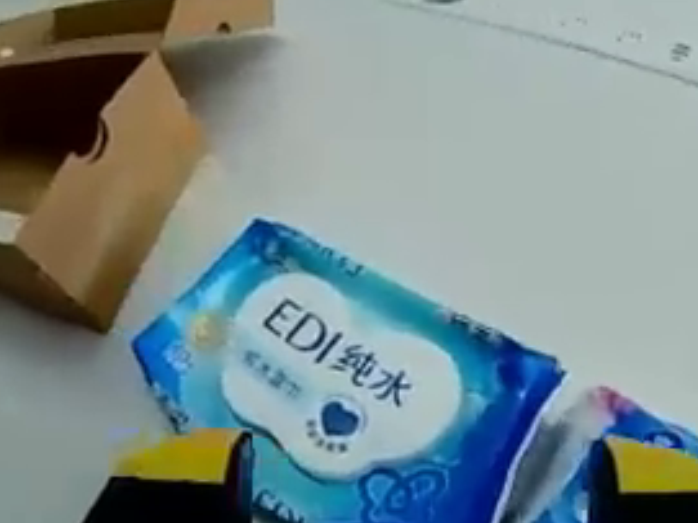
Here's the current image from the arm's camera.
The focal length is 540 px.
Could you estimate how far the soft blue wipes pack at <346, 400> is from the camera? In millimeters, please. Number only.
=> 215
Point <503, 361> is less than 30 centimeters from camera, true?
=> yes
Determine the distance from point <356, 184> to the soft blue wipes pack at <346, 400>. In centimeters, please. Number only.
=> 15.6
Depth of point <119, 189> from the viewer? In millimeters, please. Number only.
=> 304
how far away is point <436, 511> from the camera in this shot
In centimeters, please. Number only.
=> 18.2
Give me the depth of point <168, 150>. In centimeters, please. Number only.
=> 33.9
